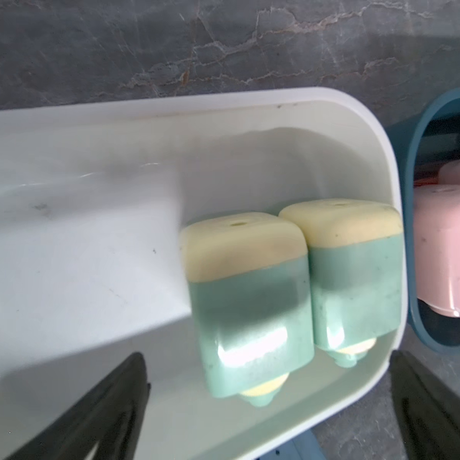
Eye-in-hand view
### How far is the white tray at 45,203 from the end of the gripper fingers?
14.3 cm.

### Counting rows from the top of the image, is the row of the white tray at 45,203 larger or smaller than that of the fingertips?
Smaller.

